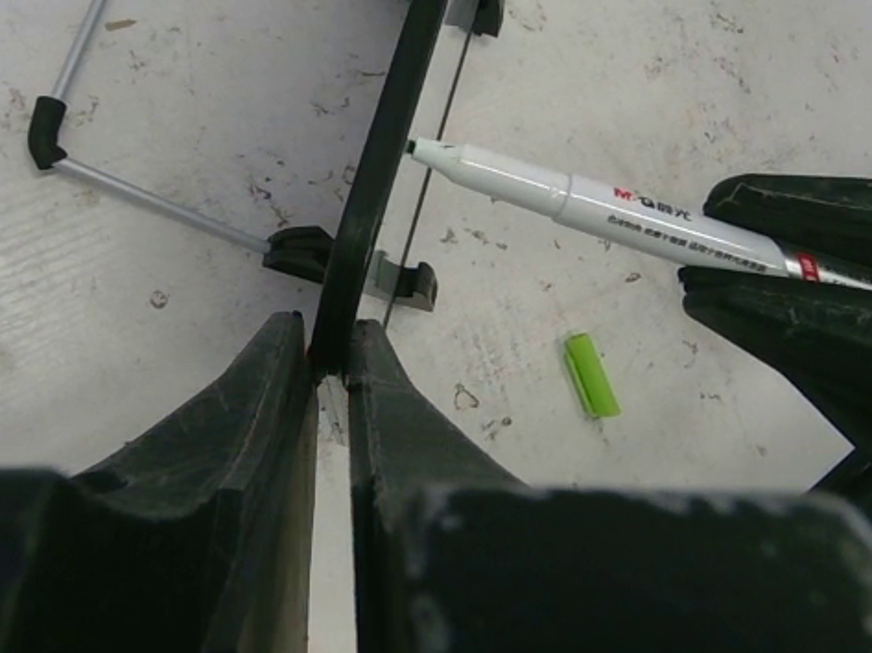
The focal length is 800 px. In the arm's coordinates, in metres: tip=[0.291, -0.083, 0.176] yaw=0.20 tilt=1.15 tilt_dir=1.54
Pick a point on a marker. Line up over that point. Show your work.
Marker: at (603, 209)
Where the gripper would land: (140, 371)
Error right in the picture ≈ 0.041 m
Error up in the picture ≈ 0.022 m
Picture right, in the arm's axes = (cos(yaw), sin(yaw)) = (cos(0.20), sin(0.20)) = (0.980, 0.199)
Picture up, in the arm's axes = (-sin(yaw), cos(yaw)) = (-0.199, 0.980)
Move = error right × picture right + error up × picture up = 0.041 × (0.980, 0.199) + 0.022 × (-0.199, 0.980) = (0.036, 0.030) m
New position = tip + move = (0.291, -0.083) + (0.036, 0.030) = (0.327, -0.053) m
Length of the move = √(0.036² + 0.030²) = 0.047 m
Lined up to begin with (within 0.02 m)? 0.047 ≥ 0.02, so no
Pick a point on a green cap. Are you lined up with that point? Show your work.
Green cap: at (587, 369)
Where the gripper would land: (140, 371)
Error right in the picture ≈ 0.208 m
Error up in the picture ≈ 0.006 m
Picture right, in the arm's axes = (cos(yaw), sin(yaw)) = (cos(0.20), sin(0.20)) = (0.980, 0.199)
Picture up, in the arm's axes = (-sin(yaw), cos(yaw)) = (-0.199, 0.980)
Move = error right × picture right + error up × picture up = 0.208 × (0.980, 0.199) + 0.006 × (-0.199, 0.980) = (0.203, 0.047) m
New position = tip + move = (0.291, -0.083) + (0.203, 0.047) = (0.494, -0.036) m
Length of the move = √(0.203² + 0.047²) = 0.208 m
Lined up (within 0.02 m)? 0.208 ≥ 0.02, so no
